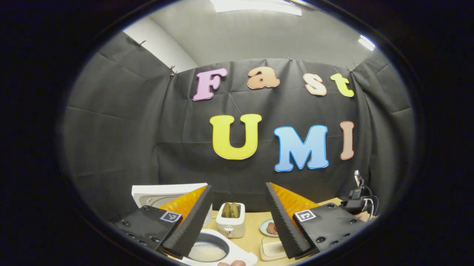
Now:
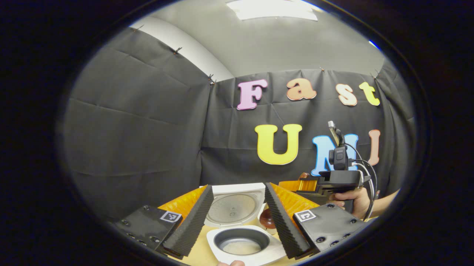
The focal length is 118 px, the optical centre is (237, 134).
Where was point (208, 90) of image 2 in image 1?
[166, 82]
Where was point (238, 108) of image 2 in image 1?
[194, 98]
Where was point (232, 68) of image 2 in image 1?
[199, 60]
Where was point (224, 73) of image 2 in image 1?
[189, 64]
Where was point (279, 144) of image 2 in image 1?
[236, 136]
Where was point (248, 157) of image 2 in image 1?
[204, 152]
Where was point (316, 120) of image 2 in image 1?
[279, 110]
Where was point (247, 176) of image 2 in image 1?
[205, 172]
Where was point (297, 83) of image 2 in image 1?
[259, 71]
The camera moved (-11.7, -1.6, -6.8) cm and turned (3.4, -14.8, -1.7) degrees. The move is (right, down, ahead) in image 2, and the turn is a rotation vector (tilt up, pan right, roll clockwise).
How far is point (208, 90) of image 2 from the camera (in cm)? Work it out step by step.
In image 1: (166, 82)
Lens distortion: too large to triangulate
Depth ~ 122.3 cm
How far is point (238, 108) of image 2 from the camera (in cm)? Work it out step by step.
In image 1: (194, 98)
Lens distortion: too large to triangulate
Depth ~ 106.9 cm
